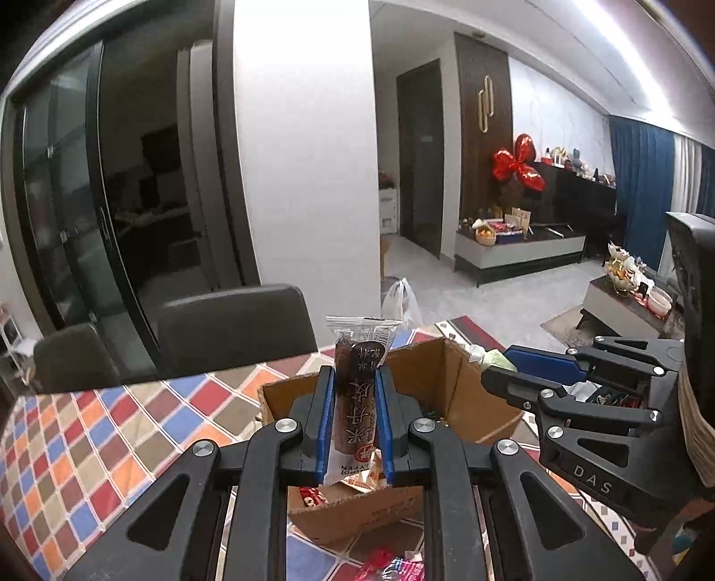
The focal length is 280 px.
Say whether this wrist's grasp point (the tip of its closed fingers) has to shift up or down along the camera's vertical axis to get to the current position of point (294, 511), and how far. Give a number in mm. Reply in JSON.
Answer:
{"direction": "down", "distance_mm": 114}

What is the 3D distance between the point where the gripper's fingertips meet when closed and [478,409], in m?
0.233

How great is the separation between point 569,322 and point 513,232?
0.911 m

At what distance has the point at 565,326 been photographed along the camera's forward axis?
5.286ft

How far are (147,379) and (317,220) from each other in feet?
4.729

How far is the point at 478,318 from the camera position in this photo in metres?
1.818

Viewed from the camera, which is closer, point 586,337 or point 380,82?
point 586,337

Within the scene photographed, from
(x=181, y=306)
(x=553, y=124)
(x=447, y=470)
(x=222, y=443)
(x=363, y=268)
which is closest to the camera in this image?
(x=447, y=470)

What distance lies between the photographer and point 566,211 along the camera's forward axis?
2.455m

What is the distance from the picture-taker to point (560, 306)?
1857mm

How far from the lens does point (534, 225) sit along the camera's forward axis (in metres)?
2.425

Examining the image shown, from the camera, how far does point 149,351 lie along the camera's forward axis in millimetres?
1281

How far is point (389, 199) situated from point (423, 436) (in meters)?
3.497

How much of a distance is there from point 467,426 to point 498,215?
7.972 ft

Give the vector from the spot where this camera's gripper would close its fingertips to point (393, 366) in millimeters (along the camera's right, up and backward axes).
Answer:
(46, -39, -186)

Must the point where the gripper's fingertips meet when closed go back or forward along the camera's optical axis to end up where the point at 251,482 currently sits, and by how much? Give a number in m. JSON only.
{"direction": "back", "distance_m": 0.075}

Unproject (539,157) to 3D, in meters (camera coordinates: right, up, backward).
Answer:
(1.919, 1.512, -2.065)

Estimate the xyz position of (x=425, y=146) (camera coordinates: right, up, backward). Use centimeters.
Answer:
(75.1, 166.8, -249.8)

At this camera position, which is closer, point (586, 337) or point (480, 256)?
point (586, 337)

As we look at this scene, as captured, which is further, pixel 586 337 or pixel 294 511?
pixel 586 337

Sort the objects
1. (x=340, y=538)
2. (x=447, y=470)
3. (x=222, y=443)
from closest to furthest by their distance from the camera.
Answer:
1. (x=447, y=470)
2. (x=340, y=538)
3. (x=222, y=443)

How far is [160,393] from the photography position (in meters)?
0.431

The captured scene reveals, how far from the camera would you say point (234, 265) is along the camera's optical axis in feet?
4.083

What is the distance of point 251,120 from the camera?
2.822 ft

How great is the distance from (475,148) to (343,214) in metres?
1.601

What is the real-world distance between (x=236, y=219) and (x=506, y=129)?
7.861 ft

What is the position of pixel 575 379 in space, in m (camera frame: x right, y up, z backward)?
(0.129, -0.044, -0.117)
